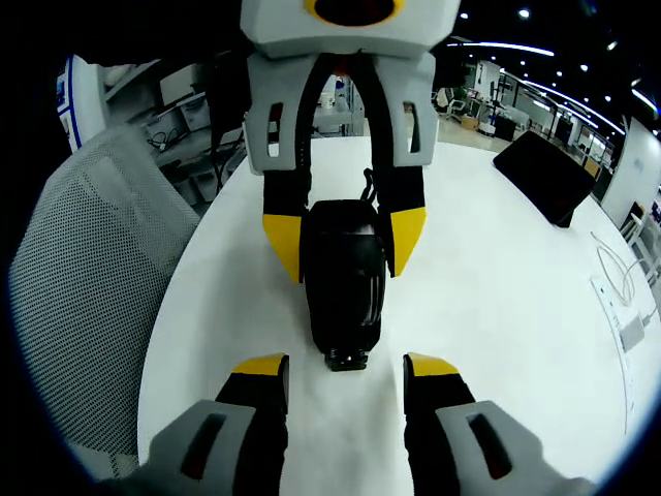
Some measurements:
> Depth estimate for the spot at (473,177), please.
About 0.332 m from the camera.
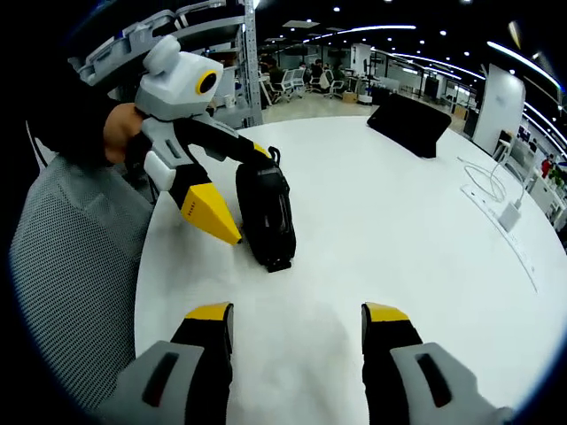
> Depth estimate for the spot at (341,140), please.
About 0.405 m from the camera.
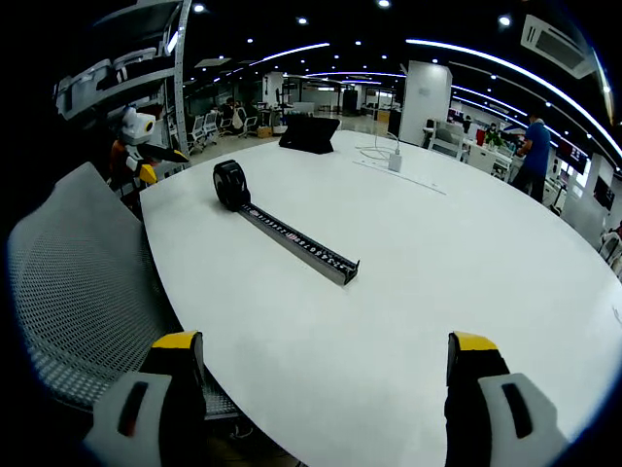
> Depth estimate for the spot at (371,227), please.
About 0.335 m from the camera.
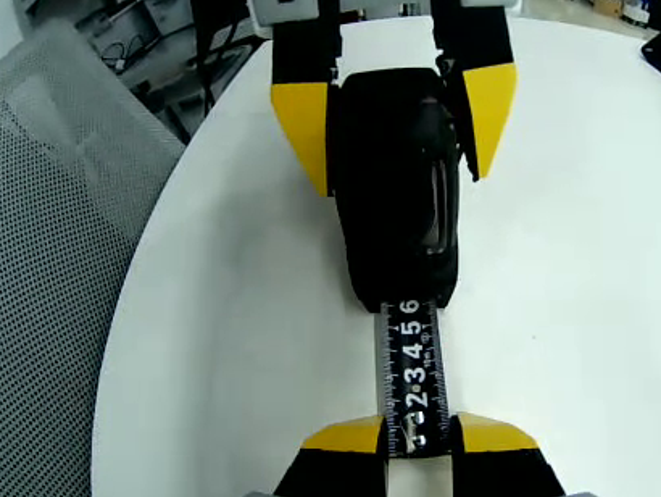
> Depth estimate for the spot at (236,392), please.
About 0.144 m from the camera.
